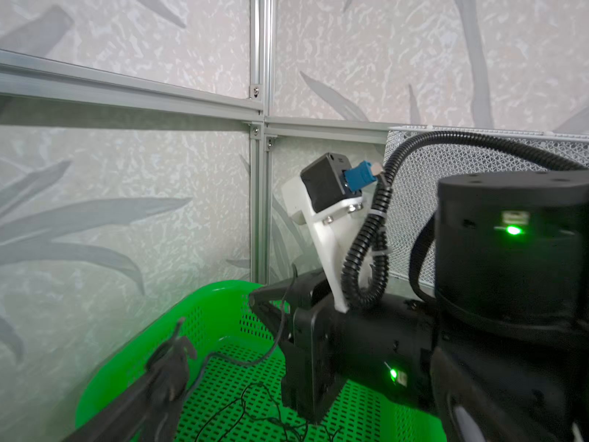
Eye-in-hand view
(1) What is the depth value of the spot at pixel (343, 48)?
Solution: approximately 39.5 cm
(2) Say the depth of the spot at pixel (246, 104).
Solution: approximately 42.4 cm
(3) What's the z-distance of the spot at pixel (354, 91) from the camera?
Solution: approximately 40.3 cm
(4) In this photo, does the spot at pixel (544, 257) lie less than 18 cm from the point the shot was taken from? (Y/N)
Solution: Y
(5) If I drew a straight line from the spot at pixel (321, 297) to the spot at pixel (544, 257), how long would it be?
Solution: approximately 12.0 cm
